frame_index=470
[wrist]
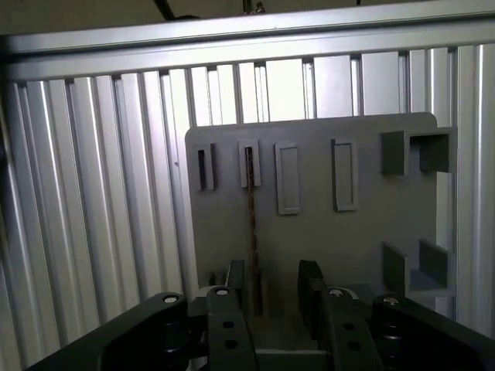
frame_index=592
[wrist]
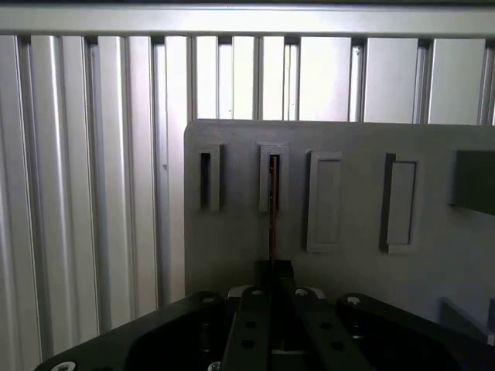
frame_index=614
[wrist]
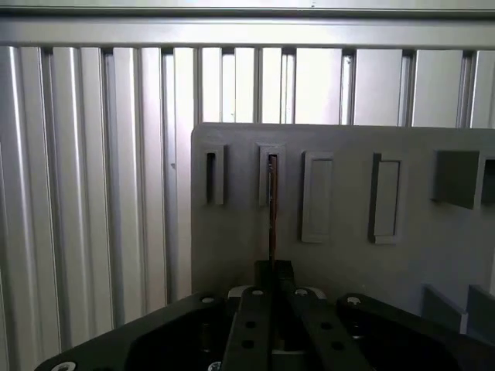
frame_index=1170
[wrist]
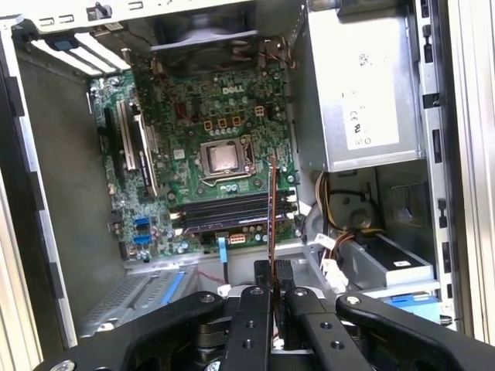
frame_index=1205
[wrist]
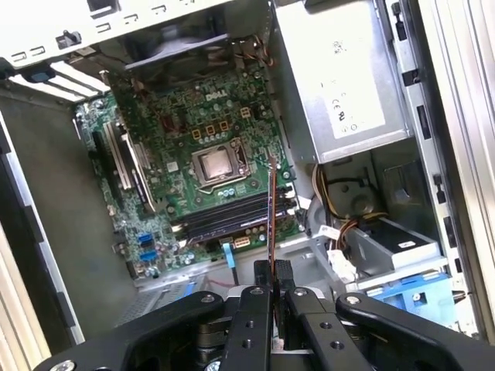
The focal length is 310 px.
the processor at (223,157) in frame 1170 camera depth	15.4 inches.
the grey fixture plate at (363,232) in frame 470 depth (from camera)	10.2 inches.
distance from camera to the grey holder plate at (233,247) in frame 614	8.1 inches.
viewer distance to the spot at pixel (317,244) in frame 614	8.0 inches.
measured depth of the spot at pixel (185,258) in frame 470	10.7 inches.
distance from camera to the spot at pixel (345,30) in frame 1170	9.5 inches.
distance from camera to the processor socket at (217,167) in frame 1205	15.4 inches.
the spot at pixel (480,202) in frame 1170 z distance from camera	9.4 inches.
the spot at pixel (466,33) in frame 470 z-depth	9.7 inches.
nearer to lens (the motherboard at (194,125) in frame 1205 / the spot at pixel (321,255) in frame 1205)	The spot at pixel (321,255) in frame 1205.
